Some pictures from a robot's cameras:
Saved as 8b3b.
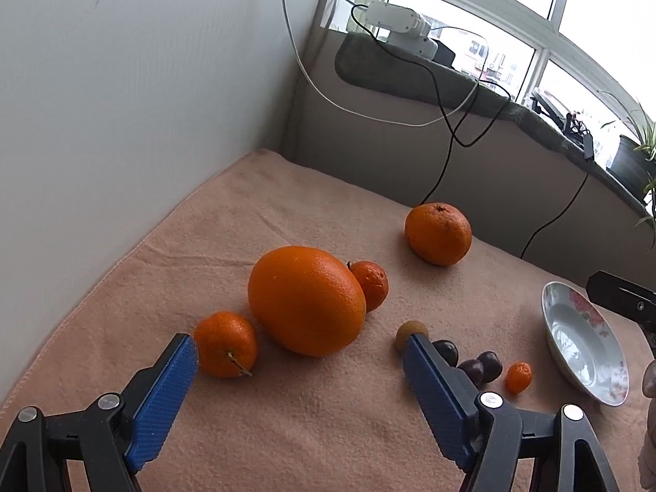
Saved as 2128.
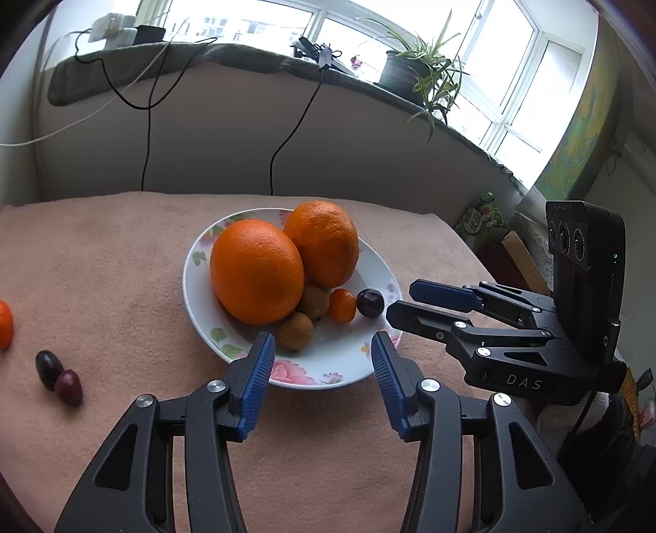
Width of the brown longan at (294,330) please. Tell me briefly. 2.7 cm wide.
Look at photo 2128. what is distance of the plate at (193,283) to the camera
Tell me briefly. Somewhere near 15.8 cm.
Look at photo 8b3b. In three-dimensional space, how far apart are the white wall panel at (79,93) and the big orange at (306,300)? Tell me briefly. 16.4 cm or so.
